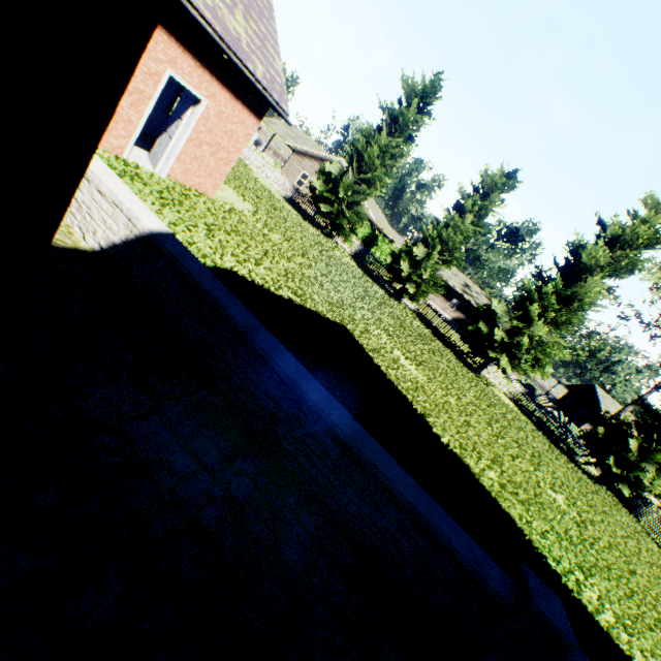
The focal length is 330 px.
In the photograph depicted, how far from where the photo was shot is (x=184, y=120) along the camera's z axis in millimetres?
8320

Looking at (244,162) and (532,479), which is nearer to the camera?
(532,479)

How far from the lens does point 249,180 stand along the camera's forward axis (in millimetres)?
19719

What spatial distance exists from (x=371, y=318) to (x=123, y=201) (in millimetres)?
9587

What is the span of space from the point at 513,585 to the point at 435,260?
21145 millimetres

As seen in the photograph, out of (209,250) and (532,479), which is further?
(532,479)

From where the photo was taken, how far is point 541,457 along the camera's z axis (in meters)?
14.4

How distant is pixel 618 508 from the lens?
18375mm

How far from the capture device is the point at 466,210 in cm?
2069

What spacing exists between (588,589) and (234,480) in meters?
8.10

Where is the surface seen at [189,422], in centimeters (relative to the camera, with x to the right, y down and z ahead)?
(-129, 85, 303)

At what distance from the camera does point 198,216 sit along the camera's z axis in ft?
26.3

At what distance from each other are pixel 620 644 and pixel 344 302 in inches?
385

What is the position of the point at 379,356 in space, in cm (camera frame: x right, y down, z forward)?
(136, 73, 918)

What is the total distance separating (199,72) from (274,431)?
838cm

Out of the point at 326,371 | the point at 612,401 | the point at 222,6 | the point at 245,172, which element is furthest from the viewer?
the point at 612,401

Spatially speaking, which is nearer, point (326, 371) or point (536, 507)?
point (326, 371)

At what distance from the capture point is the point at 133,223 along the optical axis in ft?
12.5

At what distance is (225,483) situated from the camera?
9.19ft

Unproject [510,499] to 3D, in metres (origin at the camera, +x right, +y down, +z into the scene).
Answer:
(3.97, 3.72, 7.29)

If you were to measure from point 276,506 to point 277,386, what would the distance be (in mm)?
1094

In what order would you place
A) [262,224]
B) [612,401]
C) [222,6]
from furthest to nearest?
[612,401]
[262,224]
[222,6]

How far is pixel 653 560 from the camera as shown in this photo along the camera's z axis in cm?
1341
